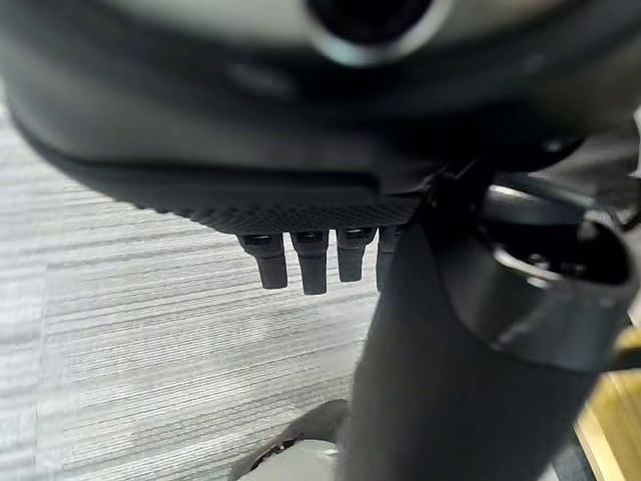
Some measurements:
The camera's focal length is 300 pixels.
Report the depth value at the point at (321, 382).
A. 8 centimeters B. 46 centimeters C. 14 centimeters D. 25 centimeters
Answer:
B.
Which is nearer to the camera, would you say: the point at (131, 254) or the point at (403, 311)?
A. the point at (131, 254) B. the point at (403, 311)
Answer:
B.
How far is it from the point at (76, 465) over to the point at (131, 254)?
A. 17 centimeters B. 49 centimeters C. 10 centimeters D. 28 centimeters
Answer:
D.
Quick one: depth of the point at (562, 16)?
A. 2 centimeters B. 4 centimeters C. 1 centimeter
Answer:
B.
